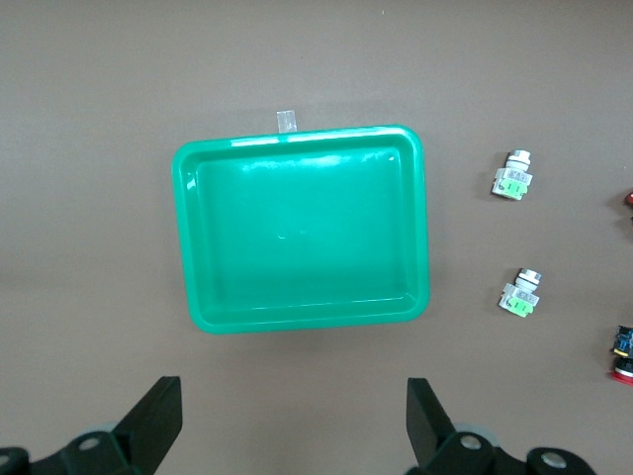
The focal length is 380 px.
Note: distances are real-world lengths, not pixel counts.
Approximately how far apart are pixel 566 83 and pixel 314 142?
0.35 meters

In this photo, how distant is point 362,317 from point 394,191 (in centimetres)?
18.0

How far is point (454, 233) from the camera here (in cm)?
54.3

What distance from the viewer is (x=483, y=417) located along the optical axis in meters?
0.58

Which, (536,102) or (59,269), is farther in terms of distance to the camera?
(59,269)

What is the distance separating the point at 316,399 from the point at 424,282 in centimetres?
24.2

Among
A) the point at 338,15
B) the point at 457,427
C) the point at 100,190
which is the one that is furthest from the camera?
the point at 457,427

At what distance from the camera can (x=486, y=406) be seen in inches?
22.65

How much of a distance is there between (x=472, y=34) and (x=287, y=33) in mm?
247

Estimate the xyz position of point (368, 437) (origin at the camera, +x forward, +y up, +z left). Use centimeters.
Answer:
(58.5, -30.1, -7.5)

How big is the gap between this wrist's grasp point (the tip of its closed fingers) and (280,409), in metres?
0.46

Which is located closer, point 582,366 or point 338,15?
point 338,15

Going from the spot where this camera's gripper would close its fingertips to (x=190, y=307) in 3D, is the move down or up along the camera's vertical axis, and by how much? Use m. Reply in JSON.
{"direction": "down", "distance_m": 0.029}

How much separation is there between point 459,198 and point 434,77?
0.549 ft

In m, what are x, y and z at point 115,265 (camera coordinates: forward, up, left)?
(0.556, -0.035, 0.298)

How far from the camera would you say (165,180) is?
539mm

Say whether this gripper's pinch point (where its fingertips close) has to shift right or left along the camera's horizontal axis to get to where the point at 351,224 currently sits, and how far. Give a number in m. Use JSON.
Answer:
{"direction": "right", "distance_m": 0.055}

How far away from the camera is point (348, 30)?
0.51 meters

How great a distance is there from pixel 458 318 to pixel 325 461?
0.30 meters

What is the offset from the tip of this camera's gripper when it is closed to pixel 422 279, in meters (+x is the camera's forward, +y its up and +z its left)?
(0.358, 0.011, -0.151)

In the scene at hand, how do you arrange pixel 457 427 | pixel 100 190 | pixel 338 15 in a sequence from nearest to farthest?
pixel 338 15, pixel 100 190, pixel 457 427

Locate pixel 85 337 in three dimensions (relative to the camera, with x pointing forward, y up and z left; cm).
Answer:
(57.2, -14.5, 35.2)

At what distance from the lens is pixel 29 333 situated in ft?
1.88

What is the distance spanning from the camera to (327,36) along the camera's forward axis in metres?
0.51

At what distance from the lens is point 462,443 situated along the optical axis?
104mm

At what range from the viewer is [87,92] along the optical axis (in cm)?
52.5
